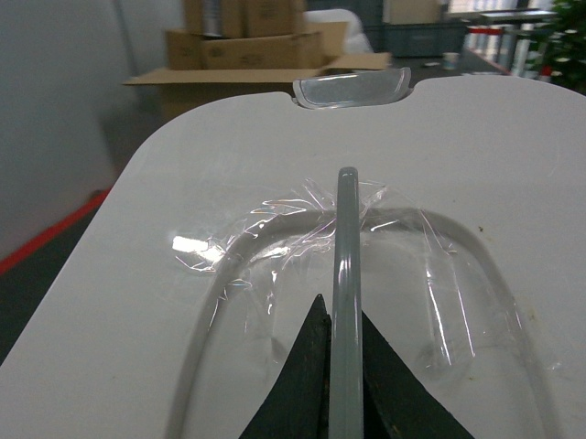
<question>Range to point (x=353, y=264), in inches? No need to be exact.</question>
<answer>3 in</answer>
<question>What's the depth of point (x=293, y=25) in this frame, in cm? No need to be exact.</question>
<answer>90 cm</answer>
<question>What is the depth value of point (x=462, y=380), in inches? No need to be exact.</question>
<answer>4 in</answer>
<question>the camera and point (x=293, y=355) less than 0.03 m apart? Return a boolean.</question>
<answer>false</answer>
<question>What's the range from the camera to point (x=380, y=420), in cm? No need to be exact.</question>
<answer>6 cm</answer>
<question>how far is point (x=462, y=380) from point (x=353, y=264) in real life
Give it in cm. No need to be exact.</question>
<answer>5 cm</answer>
